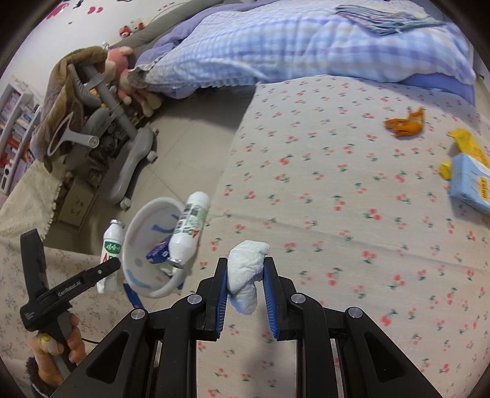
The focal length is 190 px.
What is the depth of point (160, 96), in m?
1.147
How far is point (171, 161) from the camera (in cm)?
91.2
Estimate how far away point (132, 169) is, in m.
0.955
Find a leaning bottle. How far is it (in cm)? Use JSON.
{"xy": [188, 230], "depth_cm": 24.3}
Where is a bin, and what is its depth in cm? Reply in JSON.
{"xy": [138, 245], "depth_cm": 36.0}
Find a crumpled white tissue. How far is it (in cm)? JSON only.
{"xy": [248, 269], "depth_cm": 10.4}
